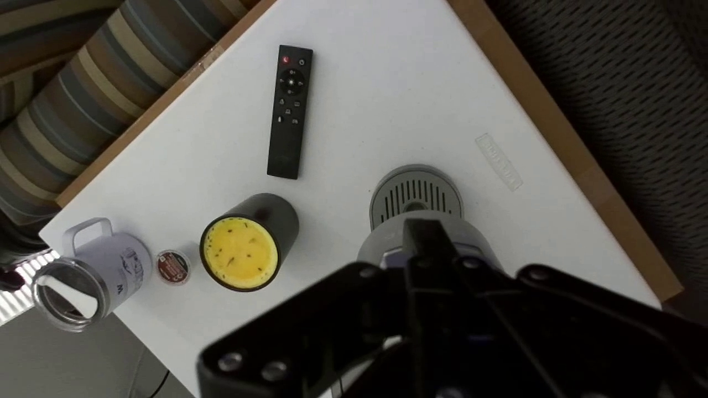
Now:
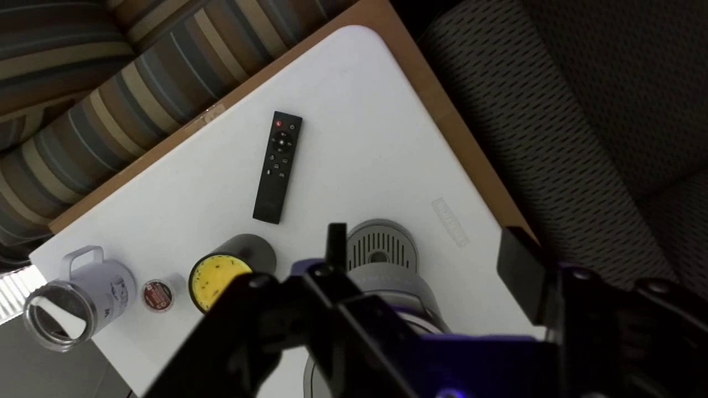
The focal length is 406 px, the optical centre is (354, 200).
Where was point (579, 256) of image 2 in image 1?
[659, 192]
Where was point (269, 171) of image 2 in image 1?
[280, 118]
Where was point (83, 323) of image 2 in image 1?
[94, 301]
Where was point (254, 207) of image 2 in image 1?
[268, 162]
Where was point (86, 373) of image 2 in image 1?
[127, 347]
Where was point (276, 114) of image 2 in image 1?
[282, 48]
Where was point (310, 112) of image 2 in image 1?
[320, 43]
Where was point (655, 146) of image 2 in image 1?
out of view
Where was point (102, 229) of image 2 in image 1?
[108, 199]
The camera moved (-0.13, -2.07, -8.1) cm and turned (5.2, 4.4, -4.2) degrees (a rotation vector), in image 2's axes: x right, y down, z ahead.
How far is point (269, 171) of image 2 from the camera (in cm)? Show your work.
Same point in image 1: (280, 118)
Lens distortion: small
Corrected for the turn = (280, 118) rotated by (-5.2, -4.4, 4.2) degrees = (254, 148)
Shift in y = 148 - 171 = -23 px
Pixels from centre = 148 - 200 = -52 px
Depth = (focal length * move down - pixels from centre * move ahead) / shift = (406 * (-2.07) - (-52) * (-8.1)) / (-23) = (-840.42 - 421.2) / (-23) = -1261.62 / (-23) = 54.9 cm
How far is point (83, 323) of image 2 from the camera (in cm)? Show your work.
Same point in image 1: (94, 301)
Lens distortion: small
Corrected for the turn = (94, 301) rotated by (-5.2, -4.4, 4.2) degrees = (31, 326)
Shift in x = 31 - 83 = -52 px
Pixels from centre = 31 - 354 = -323 px
Depth = (focal length * move right - pixels from centre * move ahead) / shift = (406 * (-0.13) - (-323) * (-8.1)) / (-52) = (-52.78 - 2616.3) / (-52) = -2669.08 / (-52) = 51.3 cm
